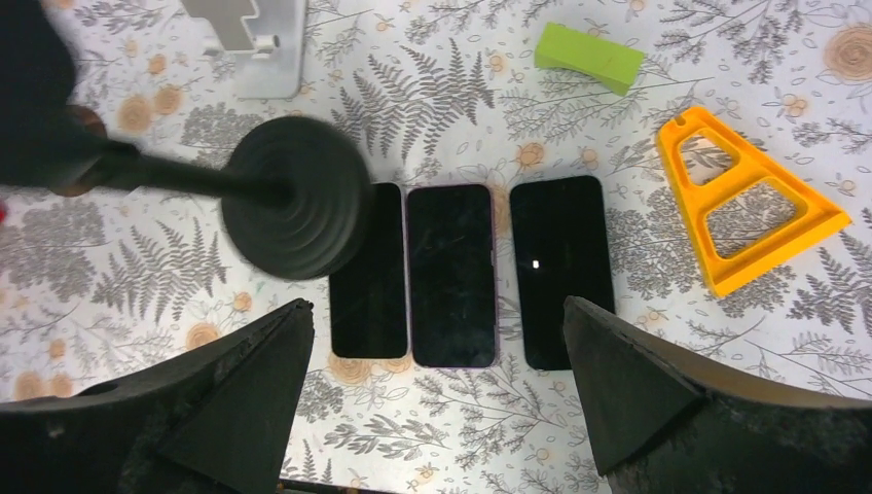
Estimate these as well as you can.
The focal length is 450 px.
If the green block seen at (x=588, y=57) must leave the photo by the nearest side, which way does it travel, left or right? right
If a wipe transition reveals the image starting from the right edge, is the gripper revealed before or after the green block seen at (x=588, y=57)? after
